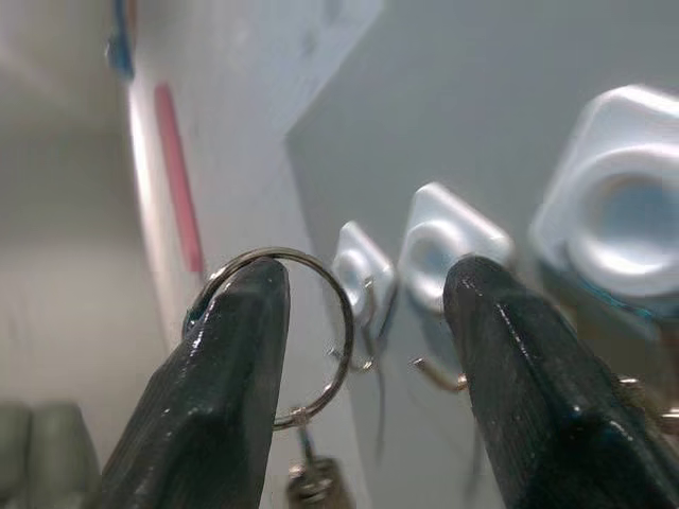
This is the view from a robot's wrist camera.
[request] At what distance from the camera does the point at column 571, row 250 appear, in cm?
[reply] About 9.3cm
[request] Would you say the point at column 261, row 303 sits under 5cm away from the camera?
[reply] No
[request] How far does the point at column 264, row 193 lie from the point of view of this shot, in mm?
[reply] About 310mm
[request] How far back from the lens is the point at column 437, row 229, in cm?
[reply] About 13.2cm
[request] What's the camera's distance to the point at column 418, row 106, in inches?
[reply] About 5.6in
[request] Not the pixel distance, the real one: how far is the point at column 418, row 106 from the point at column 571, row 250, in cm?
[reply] About 7.3cm
